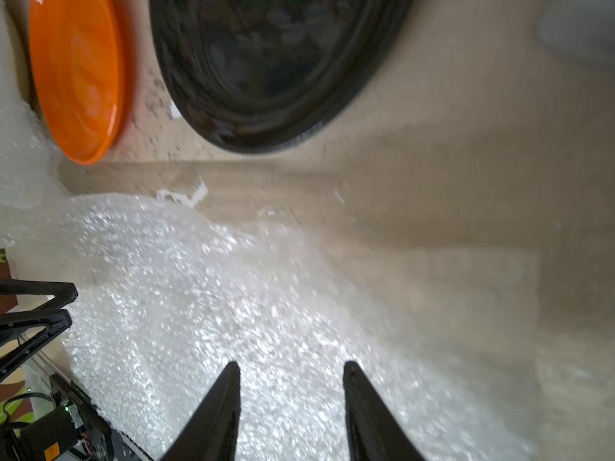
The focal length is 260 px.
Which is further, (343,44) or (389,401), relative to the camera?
(389,401)

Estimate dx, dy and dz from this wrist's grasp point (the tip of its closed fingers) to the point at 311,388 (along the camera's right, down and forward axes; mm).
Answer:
(9, 44, 72)

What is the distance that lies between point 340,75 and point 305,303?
11.3 centimetres

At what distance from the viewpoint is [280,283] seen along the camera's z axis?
0.162 metres

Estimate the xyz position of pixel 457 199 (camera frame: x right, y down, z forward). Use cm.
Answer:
(6.1, -1.2, 11.2)

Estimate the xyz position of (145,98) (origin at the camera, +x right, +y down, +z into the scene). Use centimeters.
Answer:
(-12.5, -9.4, 18.9)

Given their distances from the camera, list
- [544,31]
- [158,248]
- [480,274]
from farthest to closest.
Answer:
[158,248], [480,274], [544,31]

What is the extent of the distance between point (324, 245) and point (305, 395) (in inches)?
3.86

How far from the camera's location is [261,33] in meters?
0.131

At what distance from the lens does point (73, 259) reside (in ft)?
1.013

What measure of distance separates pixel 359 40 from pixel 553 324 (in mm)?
128

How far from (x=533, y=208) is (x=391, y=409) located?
4.47 inches

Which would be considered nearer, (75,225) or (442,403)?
(442,403)

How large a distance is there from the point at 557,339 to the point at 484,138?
3.03 inches

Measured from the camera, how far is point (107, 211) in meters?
0.246

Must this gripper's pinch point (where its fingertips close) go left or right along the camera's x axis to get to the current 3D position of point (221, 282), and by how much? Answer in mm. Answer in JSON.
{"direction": "left", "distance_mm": 57}

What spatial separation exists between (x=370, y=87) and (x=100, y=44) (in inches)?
8.56

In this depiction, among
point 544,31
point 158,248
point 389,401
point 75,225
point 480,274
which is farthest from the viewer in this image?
point 75,225

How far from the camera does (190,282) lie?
0.204m

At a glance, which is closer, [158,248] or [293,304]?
[293,304]

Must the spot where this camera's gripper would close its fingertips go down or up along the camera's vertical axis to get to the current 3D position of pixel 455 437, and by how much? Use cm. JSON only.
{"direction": "down", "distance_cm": 4.4}

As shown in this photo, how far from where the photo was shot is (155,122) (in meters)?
0.189

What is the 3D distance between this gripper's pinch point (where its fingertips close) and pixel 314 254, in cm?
6.5

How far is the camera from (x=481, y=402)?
0.123 m

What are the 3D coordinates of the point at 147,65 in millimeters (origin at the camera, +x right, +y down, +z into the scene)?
(-118, -113, 181)

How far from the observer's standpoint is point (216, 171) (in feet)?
0.555

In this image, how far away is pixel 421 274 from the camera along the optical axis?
0.124 metres
